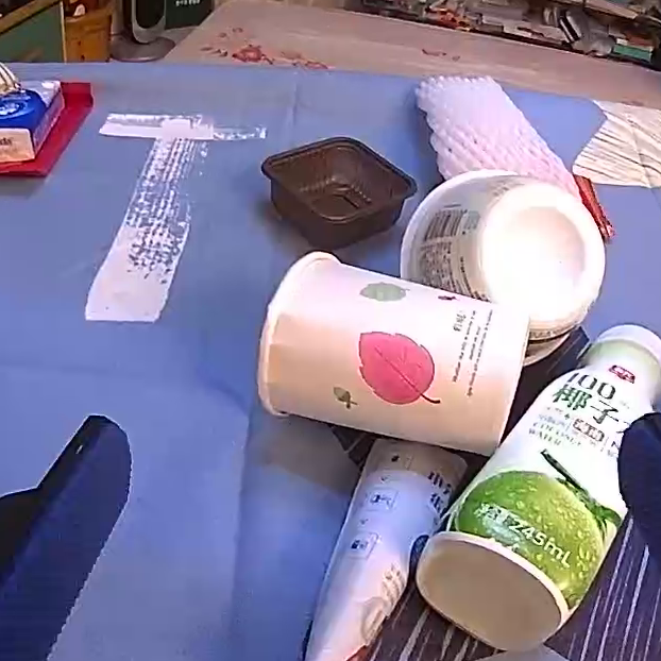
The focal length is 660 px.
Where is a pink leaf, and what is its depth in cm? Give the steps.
Pixel: (394, 367)
Endpoints: (358, 367), (435, 367)
Size in pixels = 435 - 358 = 77 px
True size ~ 2.6 cm
Depth = focal length * true size / size in pixels = 660 * 2.6 / 77 = 22.3 cm
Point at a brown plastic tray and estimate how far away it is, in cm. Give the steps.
Pixel: (338, 188)
Endpoints: (277, 212), (402, 170)
Size in pixels = sqrt((402 - 277)**2 + (212 - 170)**2) = 132 px
True size ~ 7.8 cm
Depth = focal length * true size / size in pixels = 660 * 7.8 / 132 = 39.0 cm
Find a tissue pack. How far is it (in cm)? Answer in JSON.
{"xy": [14, 122], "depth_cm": 37.7}
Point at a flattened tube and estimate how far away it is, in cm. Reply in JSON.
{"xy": [373, 563], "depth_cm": 19.2}
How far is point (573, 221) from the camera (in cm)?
26.2
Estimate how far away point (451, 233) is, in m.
0.270
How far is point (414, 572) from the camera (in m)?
0.197
